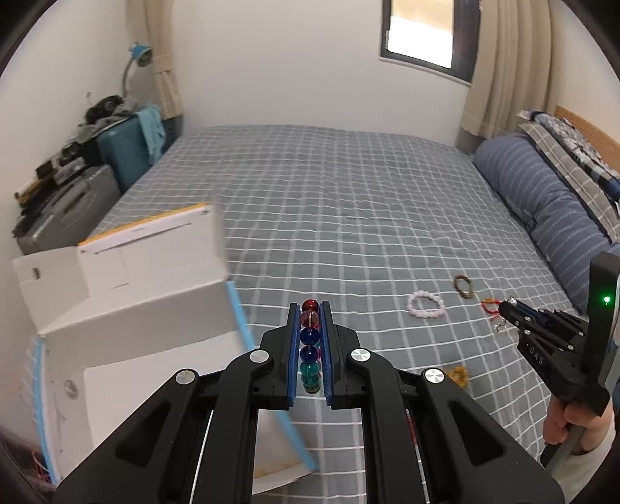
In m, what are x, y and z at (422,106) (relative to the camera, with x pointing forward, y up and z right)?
(0.901, 0.728, 0.555)

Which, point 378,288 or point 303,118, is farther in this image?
point 303,118

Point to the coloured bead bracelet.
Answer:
[310, 341]

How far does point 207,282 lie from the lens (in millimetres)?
266

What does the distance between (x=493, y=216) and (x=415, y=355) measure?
68.7cm

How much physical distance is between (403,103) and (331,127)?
0.385 meters

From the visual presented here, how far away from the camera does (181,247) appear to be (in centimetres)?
44.7

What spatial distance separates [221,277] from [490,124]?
4.207 ft

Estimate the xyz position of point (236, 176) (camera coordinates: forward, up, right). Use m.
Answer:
(0.753, 0.265, -0.243)

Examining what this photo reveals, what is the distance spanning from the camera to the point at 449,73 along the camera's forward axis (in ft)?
2.438

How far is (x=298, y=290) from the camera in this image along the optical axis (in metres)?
0.418

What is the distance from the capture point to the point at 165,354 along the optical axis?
302 mm

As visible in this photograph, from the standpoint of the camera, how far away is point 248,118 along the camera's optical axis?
3.304ft

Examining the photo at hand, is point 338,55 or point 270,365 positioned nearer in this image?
point 270,365

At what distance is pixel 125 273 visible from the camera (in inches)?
15.64

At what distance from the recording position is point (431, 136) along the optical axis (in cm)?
100.5

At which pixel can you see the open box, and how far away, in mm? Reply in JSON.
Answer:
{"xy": [128, 310], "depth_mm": 227}

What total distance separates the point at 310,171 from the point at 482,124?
910 mm

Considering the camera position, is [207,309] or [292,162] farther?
[292,162]
